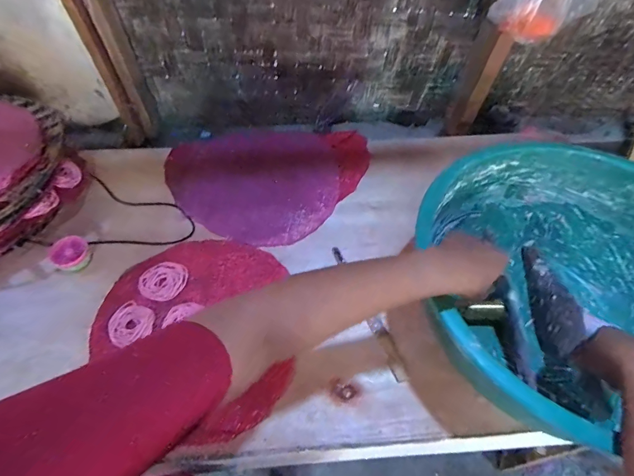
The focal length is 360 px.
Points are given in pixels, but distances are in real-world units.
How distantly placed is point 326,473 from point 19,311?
1.082 metres

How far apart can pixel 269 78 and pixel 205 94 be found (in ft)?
0.599

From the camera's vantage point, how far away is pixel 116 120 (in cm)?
96.6

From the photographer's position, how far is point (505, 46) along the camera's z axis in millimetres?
802

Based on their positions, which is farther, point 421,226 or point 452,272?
point 421,226

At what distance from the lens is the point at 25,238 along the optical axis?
27.59 inches

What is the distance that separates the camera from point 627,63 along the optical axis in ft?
3.157

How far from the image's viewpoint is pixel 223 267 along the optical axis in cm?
68.0

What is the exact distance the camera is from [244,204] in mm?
751

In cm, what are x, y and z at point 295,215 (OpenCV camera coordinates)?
(-4.4, -4.6, 74.6)

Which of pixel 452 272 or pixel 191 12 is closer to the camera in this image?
pixel 452 272

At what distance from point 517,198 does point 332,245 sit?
356mm

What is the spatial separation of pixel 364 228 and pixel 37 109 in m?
0.778

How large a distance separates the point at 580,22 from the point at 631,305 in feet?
2.233

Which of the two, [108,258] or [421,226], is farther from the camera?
[108,258]

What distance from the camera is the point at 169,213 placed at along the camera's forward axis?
74.4 centimetres

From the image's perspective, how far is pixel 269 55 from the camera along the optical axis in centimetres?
90.5

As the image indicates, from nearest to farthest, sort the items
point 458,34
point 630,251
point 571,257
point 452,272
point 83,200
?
point 452,272, point 630,251, point 571,257, point 83,200, point 458,34

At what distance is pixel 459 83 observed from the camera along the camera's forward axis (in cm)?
93.9

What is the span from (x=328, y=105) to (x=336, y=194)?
36.9 centimetres

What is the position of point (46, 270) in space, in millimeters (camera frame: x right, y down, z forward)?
(-503, 60, 670)

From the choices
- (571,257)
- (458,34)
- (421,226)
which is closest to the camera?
(421,226)

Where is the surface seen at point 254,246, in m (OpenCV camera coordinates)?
(-0.122, 0.017, 0.707)
